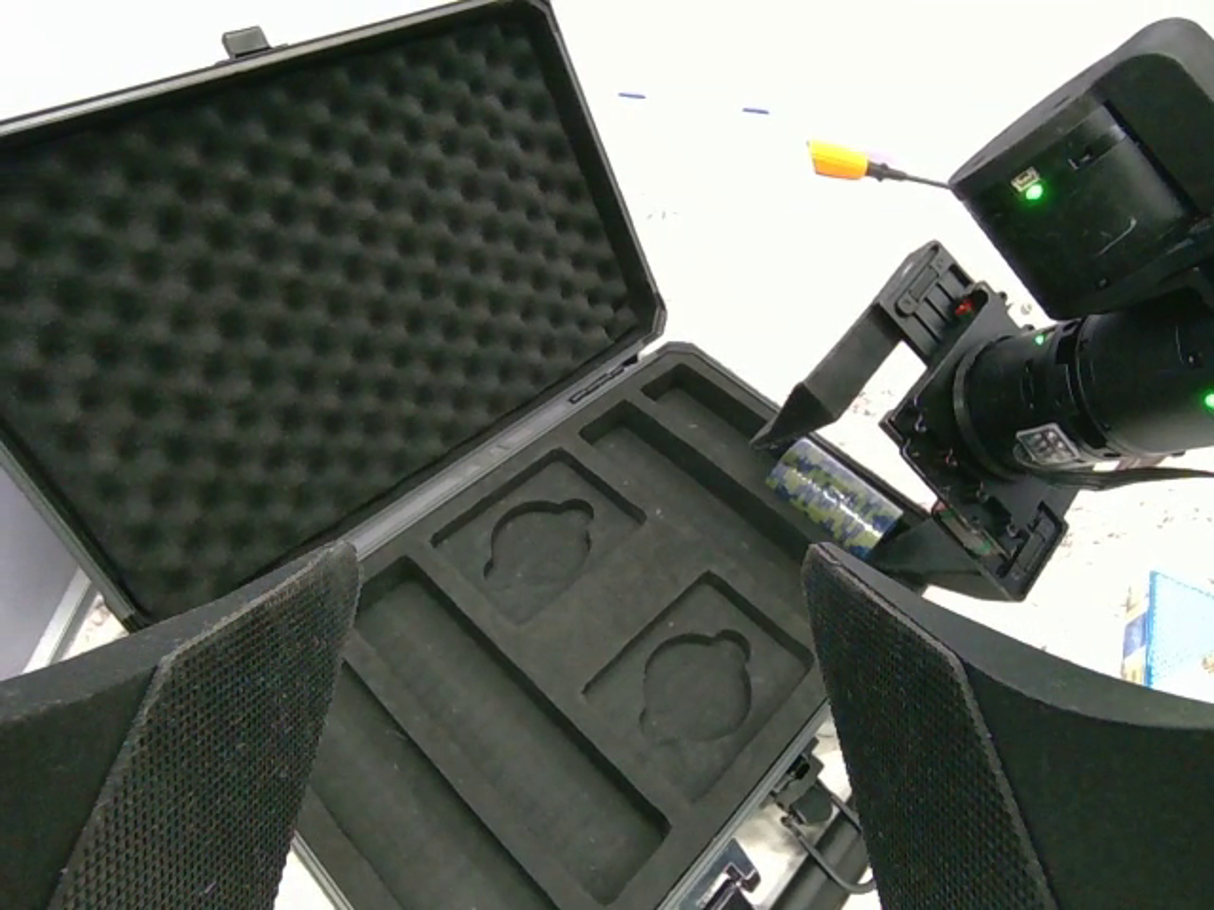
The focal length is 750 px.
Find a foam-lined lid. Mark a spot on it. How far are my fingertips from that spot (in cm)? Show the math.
Where the fingertips would meet: at (579, 558), depth ≈ 14.9 cm
Foam-lined lid: at (300, 270), depth ≈ 35.1 cm
Ahead = object depth - fingertip depth = 35.1 - 14.9 = 20.2 cm
Right of the fingertips ≈ -14.2 cm
Down from the fingertips ≈ -11.1 cm
Total distance = sqrt(ahead^2 + right^2 + down^2) = sqrt(20.2^2 + (-14.2)^2 + (-11.1)^2) = 27.1 cm
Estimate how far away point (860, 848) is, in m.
0.324
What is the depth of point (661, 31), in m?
0.641
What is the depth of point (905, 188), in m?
0.714
